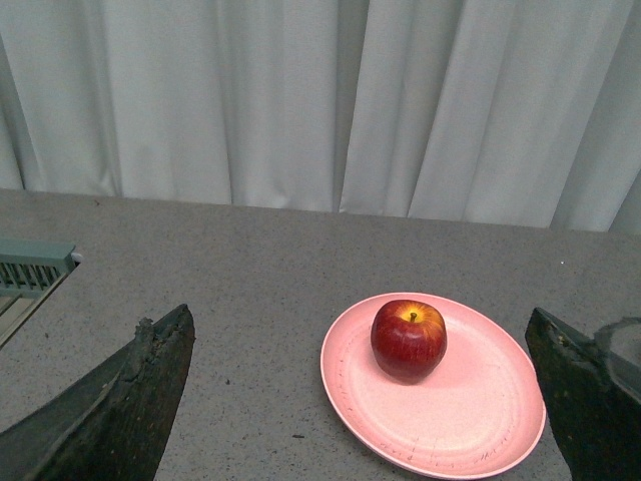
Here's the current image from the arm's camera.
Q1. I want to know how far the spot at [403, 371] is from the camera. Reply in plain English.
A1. Looks like 39.9 centimeters.

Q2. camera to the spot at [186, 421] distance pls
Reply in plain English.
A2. Looks like 38.1 centimeters.

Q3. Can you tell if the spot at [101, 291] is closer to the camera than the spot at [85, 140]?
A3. Yes.

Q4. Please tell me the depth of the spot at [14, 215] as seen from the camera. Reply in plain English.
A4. That's 68.6 centimeters.

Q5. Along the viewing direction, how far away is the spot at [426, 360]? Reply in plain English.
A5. Somewhere near 39.1 centimeters.

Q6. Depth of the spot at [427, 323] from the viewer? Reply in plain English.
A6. Maybe 40.2 centimeters.

